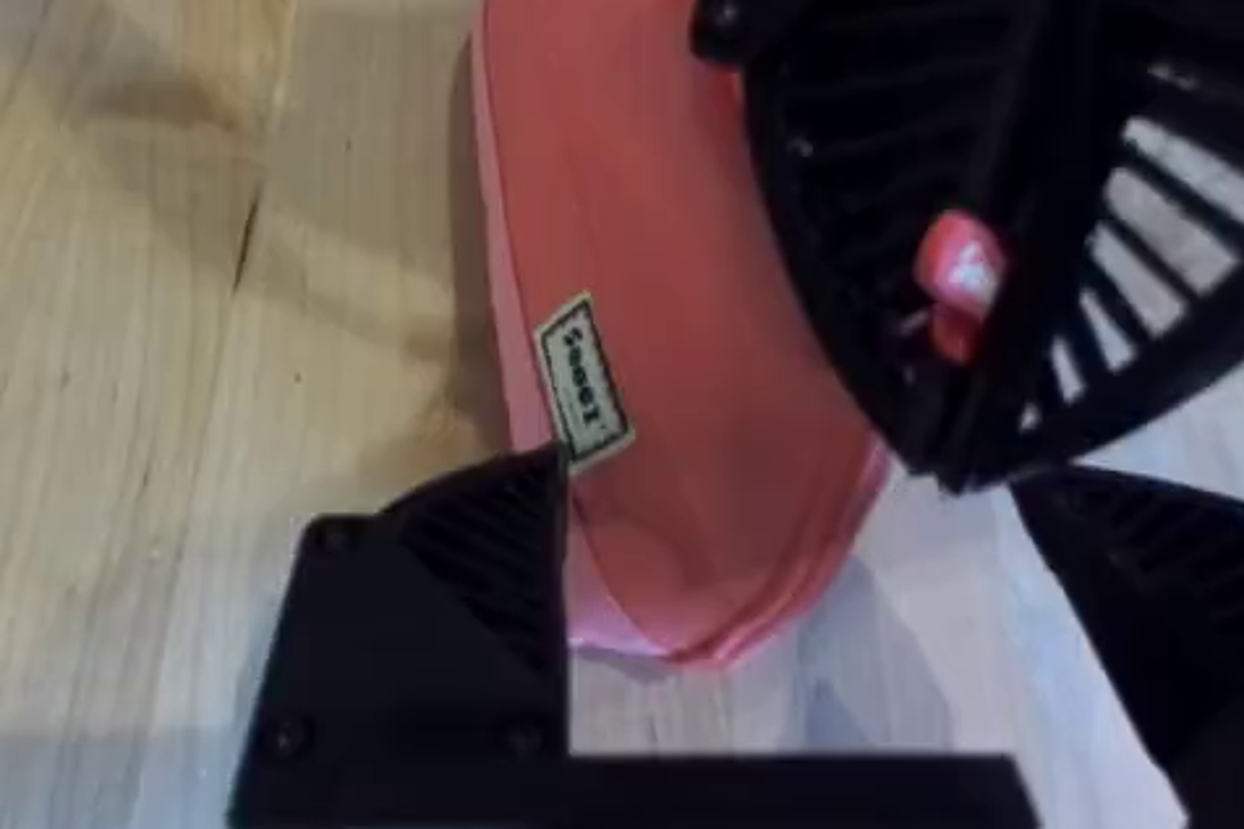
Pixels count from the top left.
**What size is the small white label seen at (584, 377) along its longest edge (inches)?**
1.4

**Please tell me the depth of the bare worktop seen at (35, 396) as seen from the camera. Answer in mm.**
225

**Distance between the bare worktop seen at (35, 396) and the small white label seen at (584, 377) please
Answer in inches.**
5.1

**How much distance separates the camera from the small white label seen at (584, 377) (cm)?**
21.0

